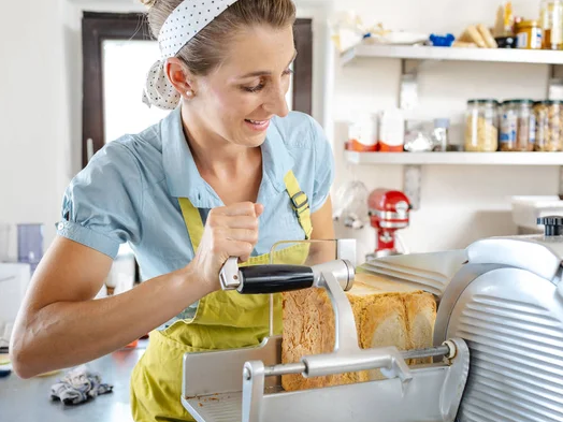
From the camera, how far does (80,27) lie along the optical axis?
249 cm

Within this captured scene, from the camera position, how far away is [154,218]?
3.82ft

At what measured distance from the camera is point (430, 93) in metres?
2.59

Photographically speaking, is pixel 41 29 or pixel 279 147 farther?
pixel 41 29

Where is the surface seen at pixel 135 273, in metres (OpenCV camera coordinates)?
(-0.55, 0.23, 2.50)

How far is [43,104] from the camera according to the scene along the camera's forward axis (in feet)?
7.78

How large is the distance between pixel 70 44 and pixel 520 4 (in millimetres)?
1727

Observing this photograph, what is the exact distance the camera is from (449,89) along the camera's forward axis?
2.60 m

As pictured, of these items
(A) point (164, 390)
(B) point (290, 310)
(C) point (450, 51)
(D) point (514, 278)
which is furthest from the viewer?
(C) point (450, 51)

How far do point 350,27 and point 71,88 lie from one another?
1.07 meters

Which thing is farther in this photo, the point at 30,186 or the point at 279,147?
the point at 30,186

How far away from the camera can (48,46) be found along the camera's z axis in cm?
236

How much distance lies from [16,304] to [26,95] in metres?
0.74

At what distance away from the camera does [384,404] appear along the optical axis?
752 mm

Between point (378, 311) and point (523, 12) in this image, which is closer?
point (378, 311)

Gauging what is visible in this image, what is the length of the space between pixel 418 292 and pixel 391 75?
5.95 ft

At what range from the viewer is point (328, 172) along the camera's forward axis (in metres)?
1.45

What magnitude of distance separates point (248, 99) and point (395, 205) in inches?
53.8

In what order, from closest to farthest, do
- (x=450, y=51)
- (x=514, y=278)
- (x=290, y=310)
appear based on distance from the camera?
(x=514, y=278) < (x=290, y=310) < (x=450, y=51)

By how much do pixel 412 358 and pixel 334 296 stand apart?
13 cm

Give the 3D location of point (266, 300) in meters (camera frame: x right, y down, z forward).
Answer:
(-0.03, 0.16, 1.19)

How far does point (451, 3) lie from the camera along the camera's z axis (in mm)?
2543

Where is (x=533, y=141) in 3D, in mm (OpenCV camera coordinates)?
(928, -257, 2463)
